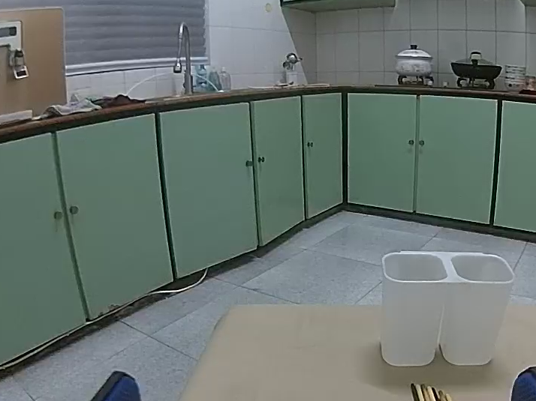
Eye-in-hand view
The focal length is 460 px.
the white container at [411, 320] length: 0.137 metres.
the white container at [411, 320]_width: 0.068 metres.
